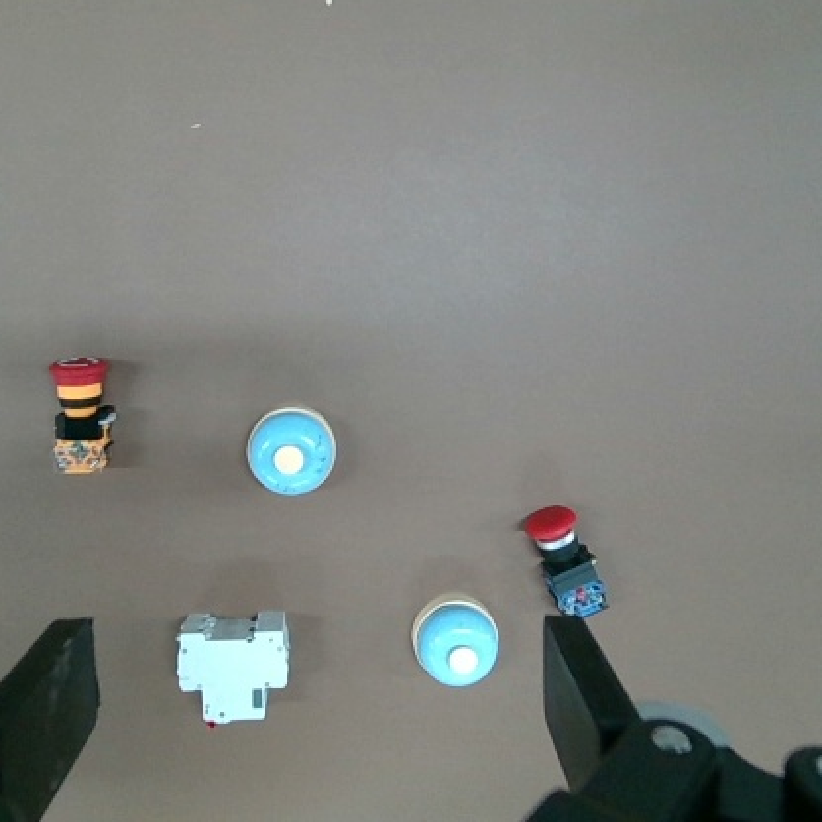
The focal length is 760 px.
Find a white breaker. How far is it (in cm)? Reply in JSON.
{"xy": [231, 659], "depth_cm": 53.8}
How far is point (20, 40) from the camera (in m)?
0.52
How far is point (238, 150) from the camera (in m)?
0.54
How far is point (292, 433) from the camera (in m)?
0.53
